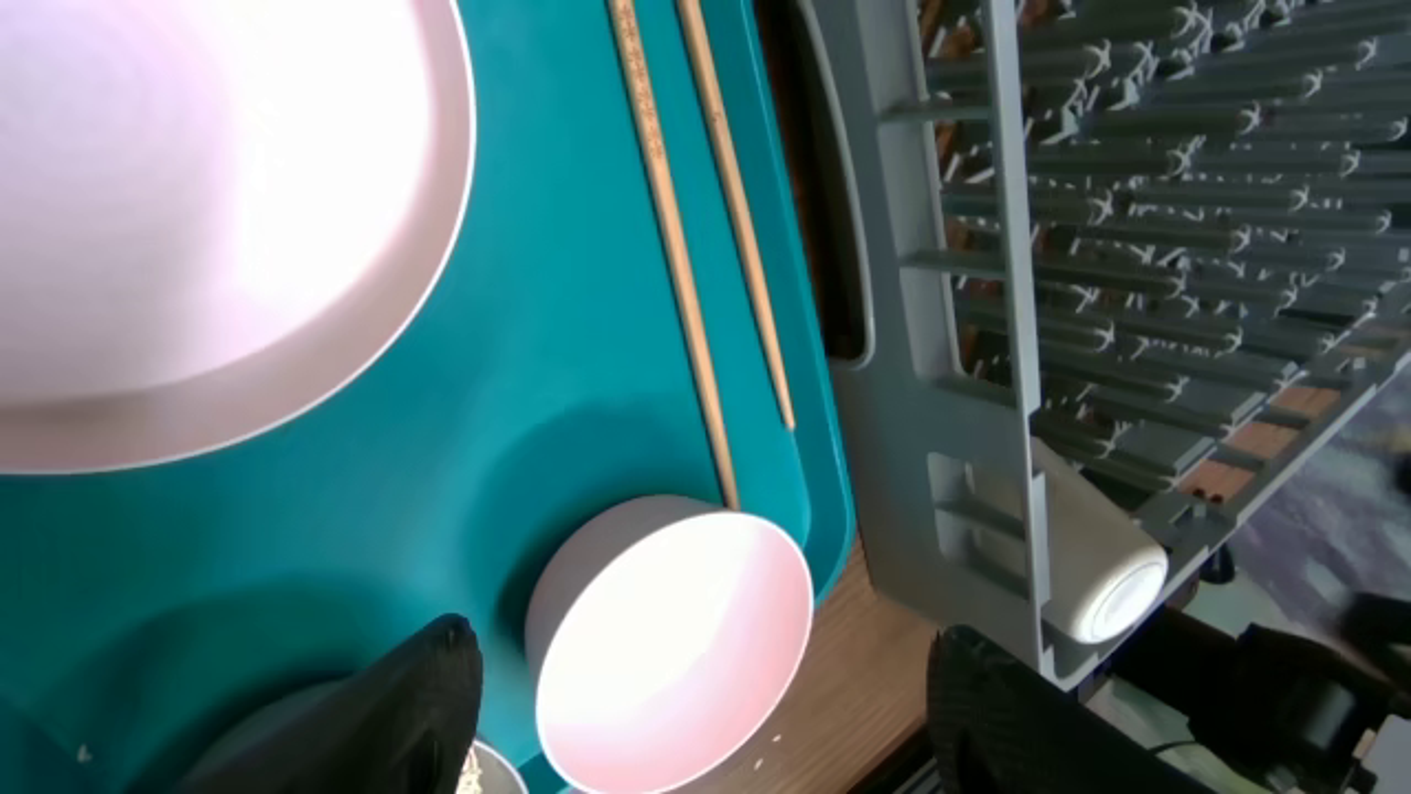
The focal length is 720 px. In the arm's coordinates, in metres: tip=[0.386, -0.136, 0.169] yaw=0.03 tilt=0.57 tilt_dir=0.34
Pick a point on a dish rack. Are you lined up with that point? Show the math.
Dish rack: at (1125, 166)
Spot straight below the gripper: (432, 369)
Error right in the image ≈ 0.256 m
Error up in the image ≈ 0.069 m
Image right, in the arm's axes = (cos(yaw), sin(yaw)) = (cos(0.03), sin(0.03)) = (1.000, 0.030)
Image up, in the arm's axes = (-sin(yaw), cos(yaw)) = (-0.030, 1.000)
Move = error right × image right + error up × image up = 0.256 × (1.000, 0.030) + 0.069 × (-0.030, 1.000) = (0.254, 0.077) m
Goal = tip + move = (0.386, -0.136) + (0.254, 0.077) = (0.640, -0.059) m
Length of the move = √(0.254² + 0.077²) = 0.265 m
Lined up (within 0.02 m)? 0.265 ≥ 0.02, so no
